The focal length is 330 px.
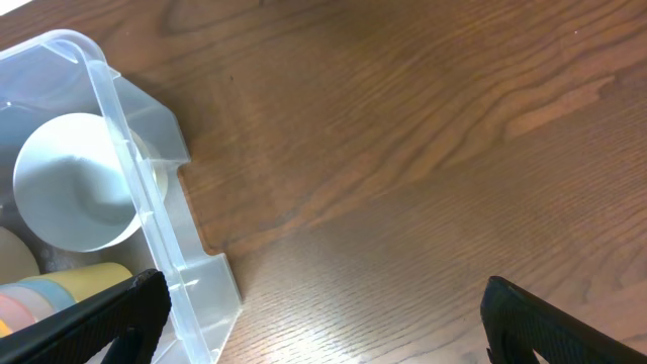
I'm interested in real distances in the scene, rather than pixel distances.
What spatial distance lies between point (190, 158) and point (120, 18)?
0.172m

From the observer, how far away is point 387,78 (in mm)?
336

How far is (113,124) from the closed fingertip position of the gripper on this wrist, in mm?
196

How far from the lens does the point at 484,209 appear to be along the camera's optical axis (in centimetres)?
32.9

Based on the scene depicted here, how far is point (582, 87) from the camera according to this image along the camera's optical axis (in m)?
0.324

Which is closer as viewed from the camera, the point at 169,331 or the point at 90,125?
the point at 90,125

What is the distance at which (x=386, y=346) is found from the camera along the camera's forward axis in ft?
1.095

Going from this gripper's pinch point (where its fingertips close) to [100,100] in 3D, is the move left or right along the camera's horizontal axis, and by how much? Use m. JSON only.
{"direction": "left", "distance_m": 0.145}

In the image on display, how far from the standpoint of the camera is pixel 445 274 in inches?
13.02

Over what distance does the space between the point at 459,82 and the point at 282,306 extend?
0.961 ft

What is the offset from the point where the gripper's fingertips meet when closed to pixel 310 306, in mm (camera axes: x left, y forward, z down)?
(10, 244, 96)

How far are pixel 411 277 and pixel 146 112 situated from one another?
0.983 ft

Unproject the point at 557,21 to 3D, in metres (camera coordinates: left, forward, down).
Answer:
(-0.238, 0.326, -0.159)

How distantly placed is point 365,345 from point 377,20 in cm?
33.4

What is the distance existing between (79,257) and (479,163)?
1.414ft

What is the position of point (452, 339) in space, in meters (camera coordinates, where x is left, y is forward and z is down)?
(-0.133, 0.330, 0.161)

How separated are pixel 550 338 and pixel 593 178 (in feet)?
1.126

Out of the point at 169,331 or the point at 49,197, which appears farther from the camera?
the point at 169,331

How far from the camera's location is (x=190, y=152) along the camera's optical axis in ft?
1.140

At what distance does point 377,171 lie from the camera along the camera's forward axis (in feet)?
1.100

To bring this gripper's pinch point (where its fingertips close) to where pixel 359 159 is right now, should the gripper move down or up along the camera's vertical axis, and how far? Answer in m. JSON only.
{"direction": "up", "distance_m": 0.057}

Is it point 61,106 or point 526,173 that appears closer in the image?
point 61,106

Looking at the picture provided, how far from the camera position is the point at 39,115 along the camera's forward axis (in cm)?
29.7

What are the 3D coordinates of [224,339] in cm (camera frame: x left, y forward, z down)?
(8.2, 27.9, 13.5)

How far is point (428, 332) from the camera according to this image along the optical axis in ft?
1.087
